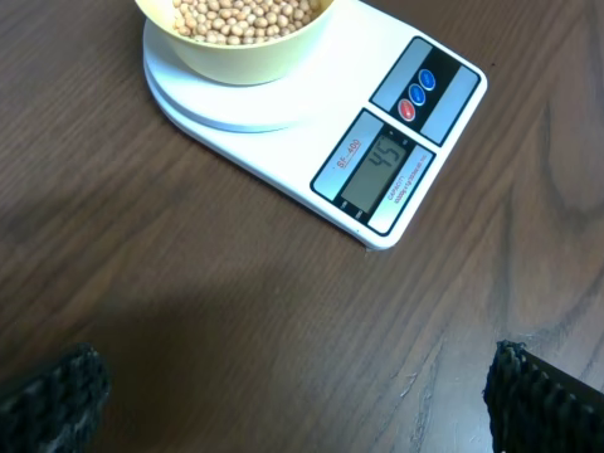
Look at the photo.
> In the wrist camera's image, what's the vertical gap between the pale yellow-green bowl at 254,63 and the gripper's pointing direction in cm? Tell me briefly.
Offset is 5 centimetres up.
> right of the claw: the display at 380,165?
Yes.
> In your own frame, how far and which ways do you need to move to touch the scale at 344,131 in cm? Tell me briefly.
You'd move 3 centimetres right, 1 centimetre up and 18 centimetres forward.
> Would you say the pale yellow-green bowl at 254,63 is left or right of the gripper? Tell me briefly.
Looks like left.
> How far must the jaws travel forward to reach the level of the pale yellow-green bowl at 254,63 in cm? Tell me briefly.
Something like 16 centimetres.
